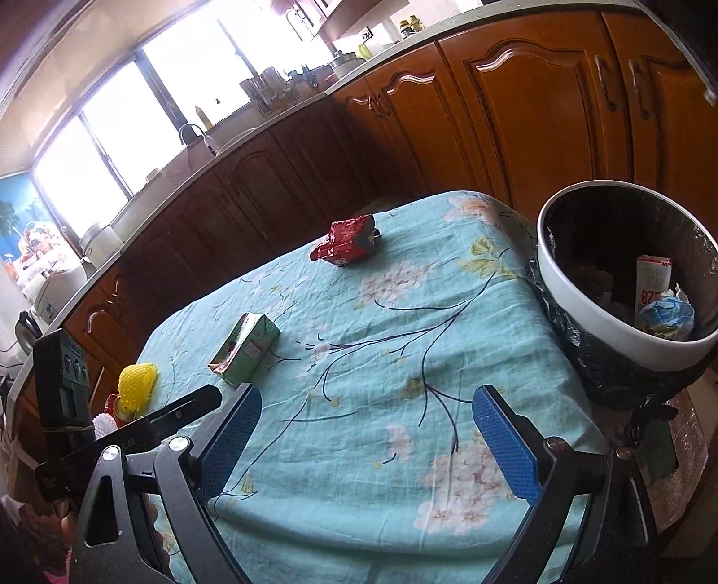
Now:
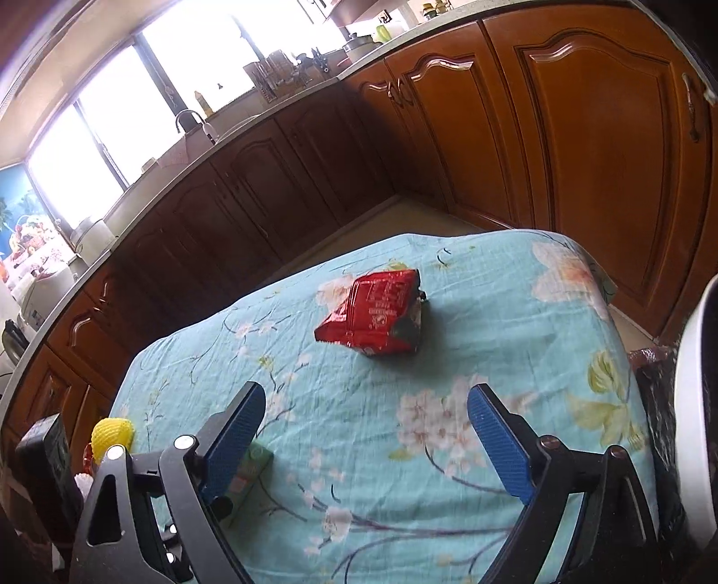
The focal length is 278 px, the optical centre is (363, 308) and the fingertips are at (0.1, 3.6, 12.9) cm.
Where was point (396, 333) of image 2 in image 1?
[357, 242]
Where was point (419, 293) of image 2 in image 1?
[374, 229]
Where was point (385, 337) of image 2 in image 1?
[350, 245]
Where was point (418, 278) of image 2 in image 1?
[373, 220]
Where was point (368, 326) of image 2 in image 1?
[341, 241]
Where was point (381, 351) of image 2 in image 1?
[348, 257]
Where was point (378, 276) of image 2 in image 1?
[347, 219]
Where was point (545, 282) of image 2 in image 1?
[451, 213]
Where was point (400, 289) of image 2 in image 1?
[360, 222]
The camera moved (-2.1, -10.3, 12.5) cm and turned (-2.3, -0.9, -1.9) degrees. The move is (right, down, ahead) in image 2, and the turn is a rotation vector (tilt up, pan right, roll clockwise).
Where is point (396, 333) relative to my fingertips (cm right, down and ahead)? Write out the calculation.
In image 1: (357, 242)
Lens distortion: small
Corrected for the turn = (357, 242) rotated by (2.3, 0.9, 1.9) degrees = (364, 230)
Shift in y = 230 − 333 = -103 px
Pixels from centre = 230 − 308 = -78 px
Depth = (focal length × move down − pixels from centre × move ahead) / shift = (278 × (-10.3) − (-78) × 12.5) / (-103) = (-2863.4 − (-975)) / (-103) = -1888.4 / (-103) = 18.3 cm
Right of the camera = (x − centre x) × depth / focal length = (396 − 363) × 18.3 / 278 = 2.2 cm
Down from the camera = (y − centre y) × depth / focal length = (333 − 308) × 18.3 / 278 = 1.6 cm
From the fingertips = (right, down, depth) − fingertips = (2.2, 1.6, 18.3) − (0.1, 3.6, 12.9) = (2.1, -2.0, 5.4) cm
Is that point where the fingertips would close? no
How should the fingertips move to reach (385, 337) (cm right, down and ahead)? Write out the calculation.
In image 1: (350, 245)
Lens distortion: small
Corrected for the turn = (350, 245) rotated by (2.3, 0.9, 1.9) degrees = (357, 233)
Shift in y = 233 − 337 = -104 px
Pixels from centre = 233 − 308 = -75 px
Depth = (focal length × move down − pixels from centre × move ahead) / shift = (278 × (-10.3) − (-75) × 12.5) / (-104) = (-2863.4 − (-937.5)) / (-104) = -1925.9 / (-104) = 18.5 cm
Right of the camera = (x − centre x) × depth / focal length = (385 − 363) × 18.5 / 278 = 1.5 cm
Down from the camera = (y − centre y) × depth / focal length = (337 − 308) × 18.5 / 278 = 1.9 cm
From the fingertips = (right, down, depth) − fingertips = (1.5, 1.9, 18.5) − (0.1, 3.6, 12.9) = (1.4, -1.7, 5.6) cm
Is that point where the fingertips would close? no
